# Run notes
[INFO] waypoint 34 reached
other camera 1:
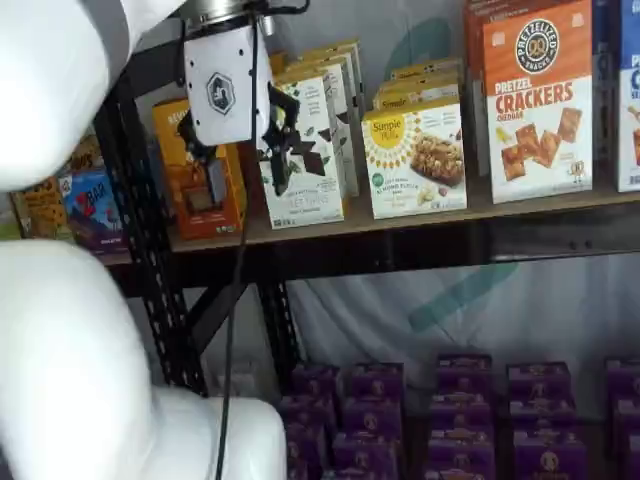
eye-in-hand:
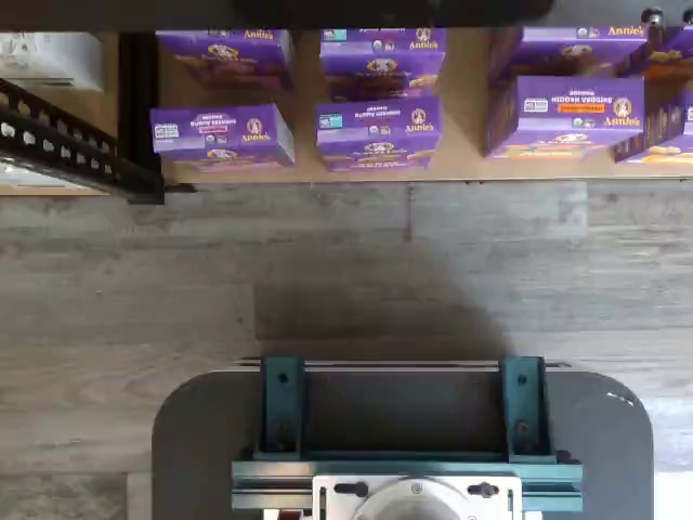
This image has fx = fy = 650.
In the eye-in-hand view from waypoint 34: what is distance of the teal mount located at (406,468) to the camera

60.2 cm

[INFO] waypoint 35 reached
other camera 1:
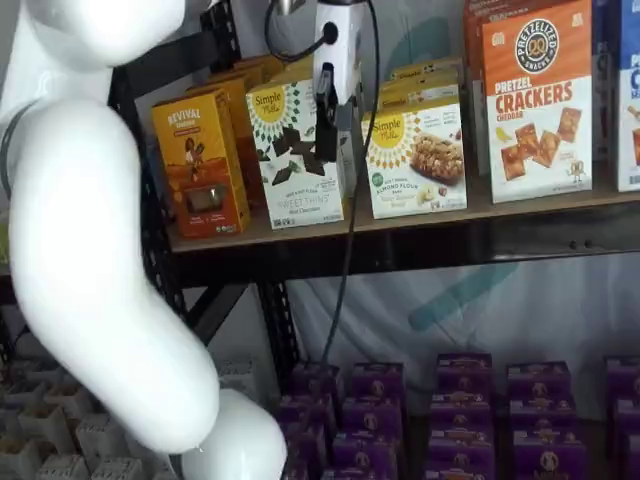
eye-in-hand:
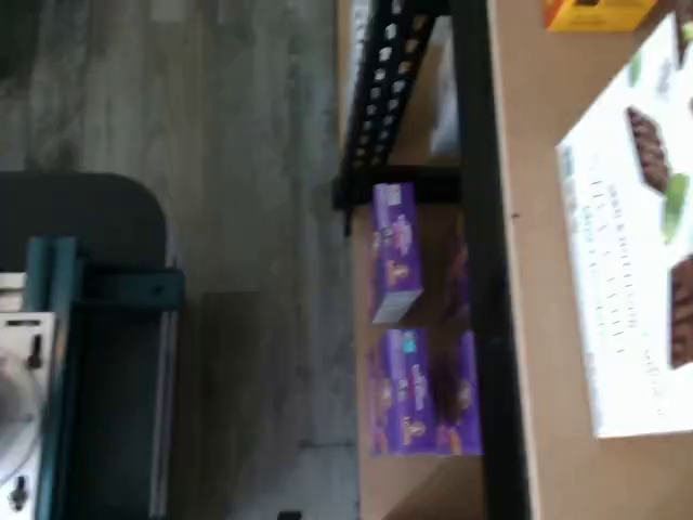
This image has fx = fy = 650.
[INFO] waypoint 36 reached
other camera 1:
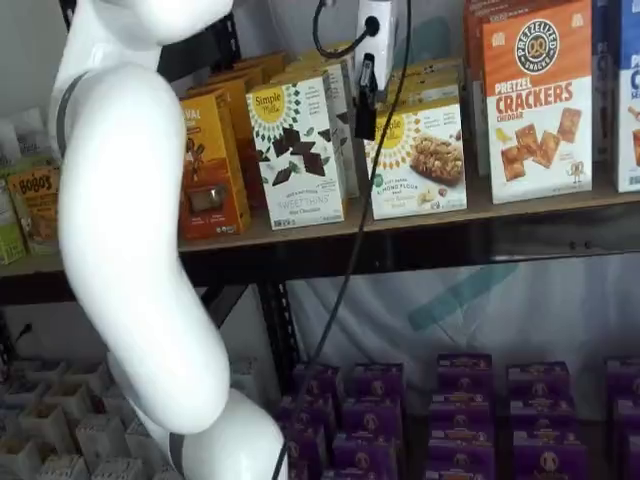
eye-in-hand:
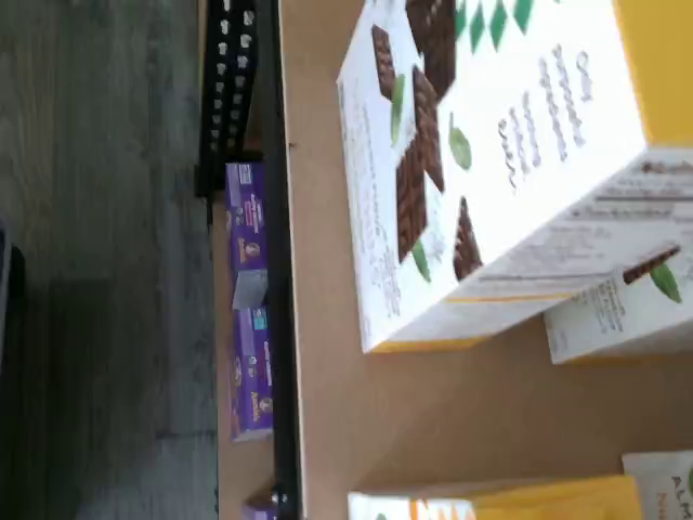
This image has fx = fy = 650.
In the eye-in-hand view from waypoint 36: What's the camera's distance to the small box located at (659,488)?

28.5 cm

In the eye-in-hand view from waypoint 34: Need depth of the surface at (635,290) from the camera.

99.8 cm

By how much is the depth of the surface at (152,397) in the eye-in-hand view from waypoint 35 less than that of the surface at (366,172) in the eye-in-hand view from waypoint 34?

27.3 cm

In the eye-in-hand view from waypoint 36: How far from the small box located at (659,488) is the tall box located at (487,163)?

19.3 cm

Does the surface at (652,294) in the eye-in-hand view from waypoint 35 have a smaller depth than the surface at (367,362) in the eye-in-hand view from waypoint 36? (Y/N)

Y

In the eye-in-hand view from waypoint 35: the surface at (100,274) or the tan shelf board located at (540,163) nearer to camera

the tan shelf board located at (540,163)

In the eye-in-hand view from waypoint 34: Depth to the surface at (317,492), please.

59.9 cm

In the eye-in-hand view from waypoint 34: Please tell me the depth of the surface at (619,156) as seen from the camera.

90.9 cm

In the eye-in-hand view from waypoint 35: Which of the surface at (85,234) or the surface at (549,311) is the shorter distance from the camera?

the surface at (549,311)

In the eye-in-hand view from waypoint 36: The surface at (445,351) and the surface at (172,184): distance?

86.7 cm

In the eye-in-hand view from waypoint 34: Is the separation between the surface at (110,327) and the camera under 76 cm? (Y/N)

N

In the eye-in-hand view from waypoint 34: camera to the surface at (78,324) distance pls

103.1 cm

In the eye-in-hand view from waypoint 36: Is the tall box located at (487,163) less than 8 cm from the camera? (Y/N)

N

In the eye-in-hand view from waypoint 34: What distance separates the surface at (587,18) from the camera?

32.7 cm

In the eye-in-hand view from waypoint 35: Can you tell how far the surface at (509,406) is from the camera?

31.6 cm

